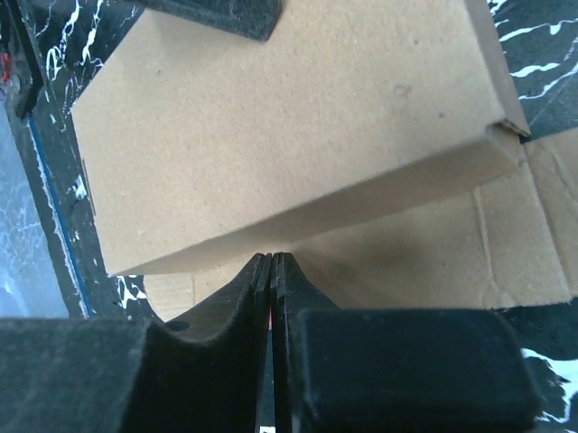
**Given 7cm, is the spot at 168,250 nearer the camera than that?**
No

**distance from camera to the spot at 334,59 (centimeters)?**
Roughly 8.7cm from the viewpoint.

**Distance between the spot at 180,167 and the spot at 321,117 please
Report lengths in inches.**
Best guess: 2.5in.

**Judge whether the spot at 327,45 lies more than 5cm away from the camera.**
Yes

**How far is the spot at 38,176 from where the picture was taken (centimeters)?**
Maybe 37.8cm.

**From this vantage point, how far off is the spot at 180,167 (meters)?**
Looks like 0.130m.

